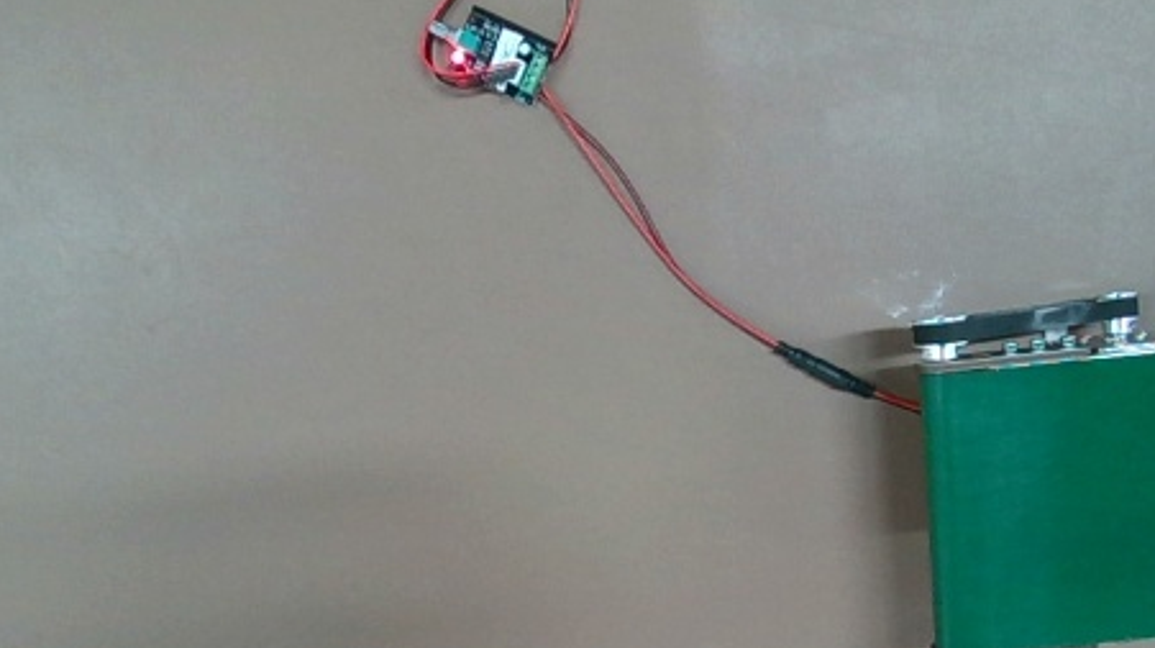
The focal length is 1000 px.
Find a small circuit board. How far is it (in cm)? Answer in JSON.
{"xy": [500, 44], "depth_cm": 52.3}
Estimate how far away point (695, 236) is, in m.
0.549
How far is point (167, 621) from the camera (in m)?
0.602
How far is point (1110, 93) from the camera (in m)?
0.527
